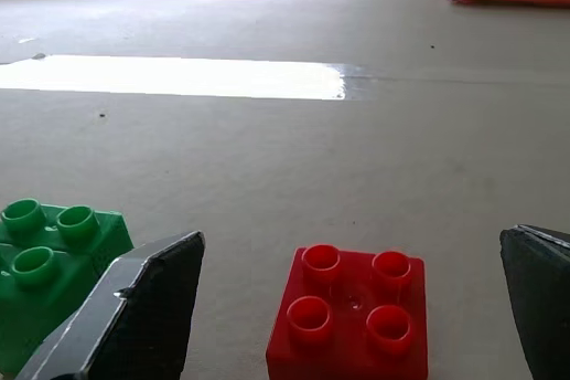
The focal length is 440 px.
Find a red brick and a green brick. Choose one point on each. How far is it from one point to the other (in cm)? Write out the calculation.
Red brick: pixel (351, 351), depth ≈ 8.8 cm
Green brick: pixel (34, 273), depth ≈ 9.7 cm
Offset in the image plane ≈ 7.1 cm
Depth offset = 9.7 - 8.8 = 0.9 cm
Total distance = sqrt(offset in the image plane^2 + depth offset^2) = sqrt(7.1^2 + 0.9^2) = 7.2 cm
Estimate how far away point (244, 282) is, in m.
0.14
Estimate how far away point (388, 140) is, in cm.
20.5
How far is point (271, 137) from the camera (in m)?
0.21
